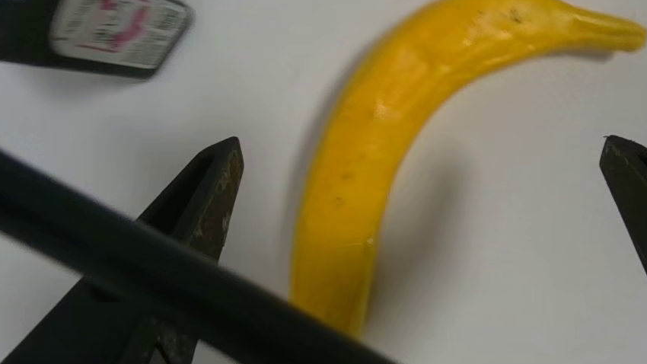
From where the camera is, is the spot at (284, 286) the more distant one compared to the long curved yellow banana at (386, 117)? Yes
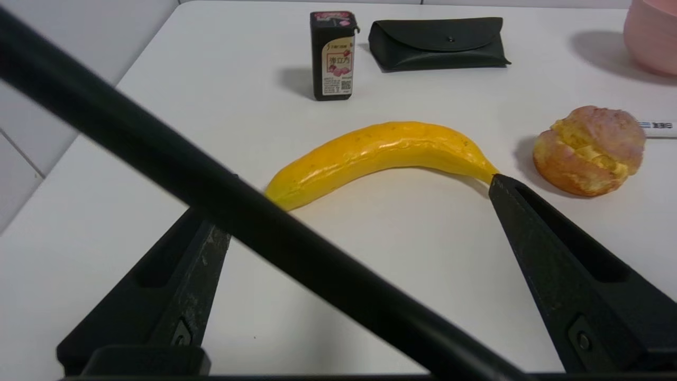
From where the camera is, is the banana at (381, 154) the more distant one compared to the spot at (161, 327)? Yes
